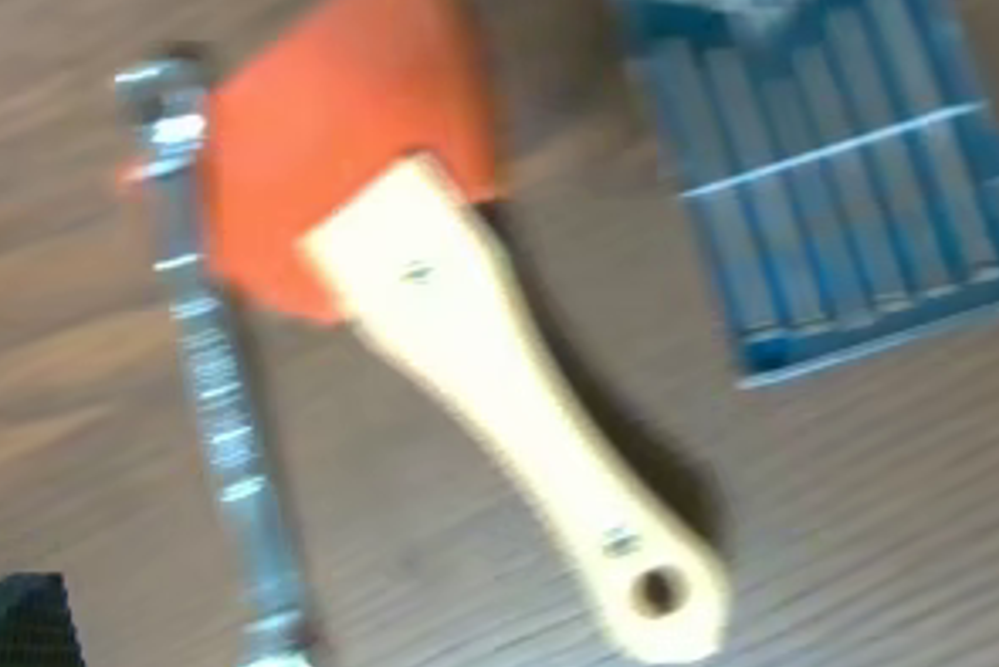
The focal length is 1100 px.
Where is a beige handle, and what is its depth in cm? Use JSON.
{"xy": [411, 259], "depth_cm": 25.3}
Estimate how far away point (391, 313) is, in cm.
25.3
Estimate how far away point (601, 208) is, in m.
0.268
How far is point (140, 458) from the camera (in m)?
0.273
